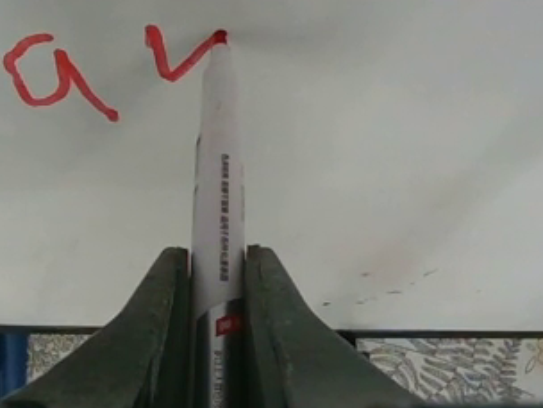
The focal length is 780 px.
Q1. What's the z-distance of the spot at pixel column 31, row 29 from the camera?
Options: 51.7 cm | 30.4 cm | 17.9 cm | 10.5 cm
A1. 17.9 cm

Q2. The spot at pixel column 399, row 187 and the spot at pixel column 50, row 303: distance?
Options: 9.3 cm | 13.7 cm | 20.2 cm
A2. 13.7 cm

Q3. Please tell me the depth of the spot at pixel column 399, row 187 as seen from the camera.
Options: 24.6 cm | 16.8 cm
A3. 24.6 cm

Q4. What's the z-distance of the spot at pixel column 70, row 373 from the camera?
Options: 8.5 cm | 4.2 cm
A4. 8.5 cm

